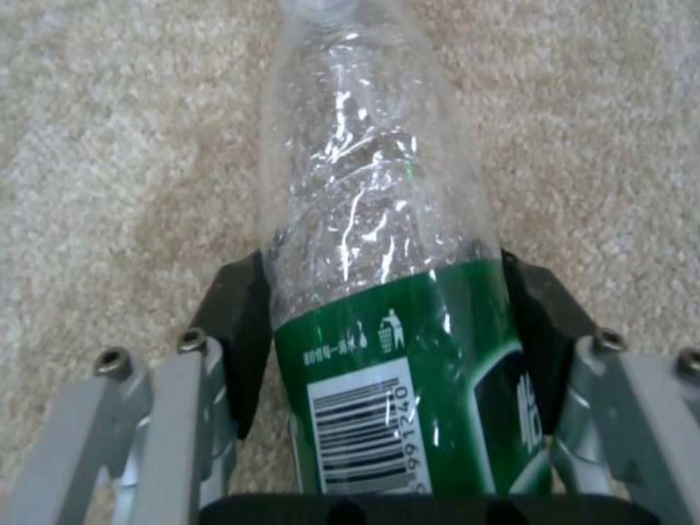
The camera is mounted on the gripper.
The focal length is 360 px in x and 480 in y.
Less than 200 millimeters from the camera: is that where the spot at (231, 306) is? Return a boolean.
true
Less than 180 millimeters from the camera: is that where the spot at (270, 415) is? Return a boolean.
true
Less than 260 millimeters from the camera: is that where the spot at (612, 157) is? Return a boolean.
true
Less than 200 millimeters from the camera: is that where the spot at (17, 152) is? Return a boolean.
true
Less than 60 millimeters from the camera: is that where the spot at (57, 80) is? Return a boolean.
false
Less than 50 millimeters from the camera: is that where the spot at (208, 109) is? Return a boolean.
false
